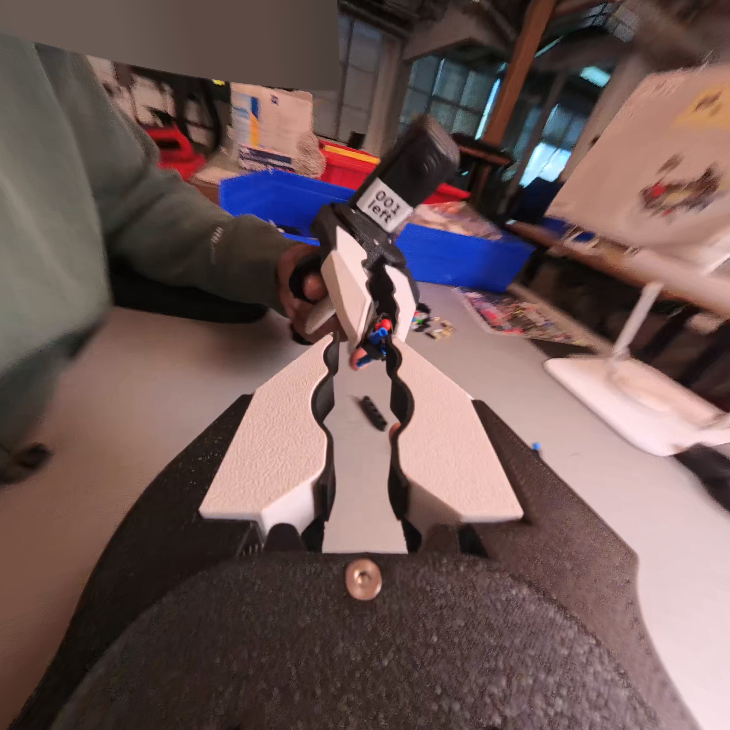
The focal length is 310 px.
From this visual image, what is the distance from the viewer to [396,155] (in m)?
0.222

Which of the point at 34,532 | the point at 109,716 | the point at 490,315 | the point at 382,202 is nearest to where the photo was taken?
the point at 109,716

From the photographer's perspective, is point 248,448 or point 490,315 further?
point 490,315

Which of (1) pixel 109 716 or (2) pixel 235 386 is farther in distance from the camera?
(2) pixel 235 386

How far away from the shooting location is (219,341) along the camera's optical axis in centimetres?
31.7

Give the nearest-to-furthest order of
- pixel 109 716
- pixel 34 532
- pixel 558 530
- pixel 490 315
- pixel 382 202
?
pixel 109 716 → pixel 558 530 → pixel 34 532 → pixel 382 202 → pixel 490 315

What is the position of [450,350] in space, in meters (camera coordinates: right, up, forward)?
(0.115, 0.020, 0.412)

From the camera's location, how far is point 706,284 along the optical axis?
0.315m

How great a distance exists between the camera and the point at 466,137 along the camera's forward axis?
2.888 m

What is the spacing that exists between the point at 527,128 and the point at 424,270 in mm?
6190

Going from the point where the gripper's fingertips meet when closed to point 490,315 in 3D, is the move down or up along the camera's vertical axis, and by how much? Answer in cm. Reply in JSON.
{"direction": "up", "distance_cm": 7.5}

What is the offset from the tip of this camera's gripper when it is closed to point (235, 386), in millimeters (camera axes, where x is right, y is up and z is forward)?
(-114, -34, 118)

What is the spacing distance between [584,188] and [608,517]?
1.444 feet

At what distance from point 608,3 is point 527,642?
503.7cm

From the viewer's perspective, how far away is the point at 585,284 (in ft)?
5.625

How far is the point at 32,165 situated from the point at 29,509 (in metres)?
0.211

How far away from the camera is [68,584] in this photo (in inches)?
5.73

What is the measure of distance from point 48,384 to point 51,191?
0.437 ft

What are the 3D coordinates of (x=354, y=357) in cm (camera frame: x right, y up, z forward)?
(-0.6, 0.5, 18.6)

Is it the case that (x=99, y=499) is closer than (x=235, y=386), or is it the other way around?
(x=99, y=499)

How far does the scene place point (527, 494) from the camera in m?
0.067

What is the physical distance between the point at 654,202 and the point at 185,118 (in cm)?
445.5

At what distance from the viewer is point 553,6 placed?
327.7 centimetres

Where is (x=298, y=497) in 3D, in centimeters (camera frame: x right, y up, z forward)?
(-1.5, -2.9, 6.7)

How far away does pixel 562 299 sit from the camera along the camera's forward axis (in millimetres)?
2168

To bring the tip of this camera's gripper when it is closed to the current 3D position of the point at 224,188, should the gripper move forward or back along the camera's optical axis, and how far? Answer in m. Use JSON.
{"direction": "forward", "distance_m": 0.313}

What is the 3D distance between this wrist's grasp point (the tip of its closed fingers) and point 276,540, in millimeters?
107
